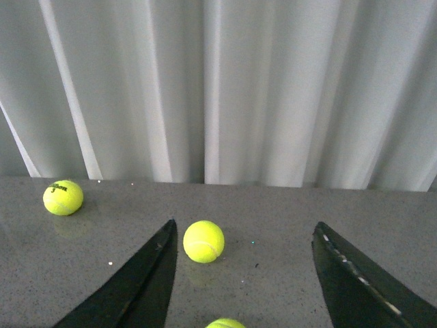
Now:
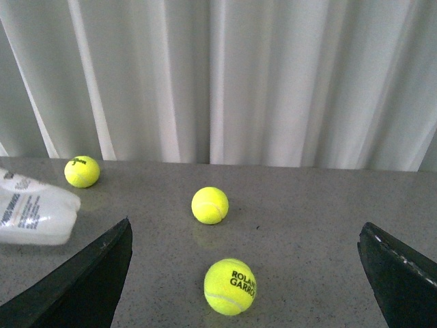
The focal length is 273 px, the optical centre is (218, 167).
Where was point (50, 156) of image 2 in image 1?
[31, 175]
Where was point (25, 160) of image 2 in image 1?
[3, 180]
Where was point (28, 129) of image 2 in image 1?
[5, 146]
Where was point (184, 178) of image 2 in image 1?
[176, 202]
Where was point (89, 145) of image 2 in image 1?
[72, 162]
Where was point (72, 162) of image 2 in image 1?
[51, 189]
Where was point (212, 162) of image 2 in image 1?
[206, 182]
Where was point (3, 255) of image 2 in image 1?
out of view
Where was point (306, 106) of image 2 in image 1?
[309, 124]
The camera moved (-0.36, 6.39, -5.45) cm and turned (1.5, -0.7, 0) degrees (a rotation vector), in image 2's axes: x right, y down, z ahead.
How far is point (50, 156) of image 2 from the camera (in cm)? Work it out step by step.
Match in image 1: (31, 175)
Lens distortion: small
Corrected for the turn = (31, 175) rotated by (-1.5, 0.7, 0) degrees = (36, 182)
Shift in y = 182 - 156 = 26 px
Pixels from centre = 182 - 167 = 15 px
Depth = (focal length * move down - pixels from centre * move ahead) / shift = (273 * 6.39 - 15 * (-5.45)) / 26 = (1744.47 - (-81.75)) / 26 = 1826.22 / 26 = 70.2 cm
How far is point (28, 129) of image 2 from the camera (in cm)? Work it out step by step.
Match in image 1: (5, 146)
Lens distortion: small
Corrected for the turn = (5, 146) rotated by (-1.5, 0.7, 0) degrees = (11, 153)
Shift in y = 153 - 129 = 24 px
Pixels from centre = 153 - 167 = -14 px
Depth = (focal length * move down - pixels from centre * move ahead) / shift = (273 * 6.39 - (-14) * (-5.45)) / 24 = (1744.47 - 76.3) / 24 = 1668.17 / 24 = 69.5 cm
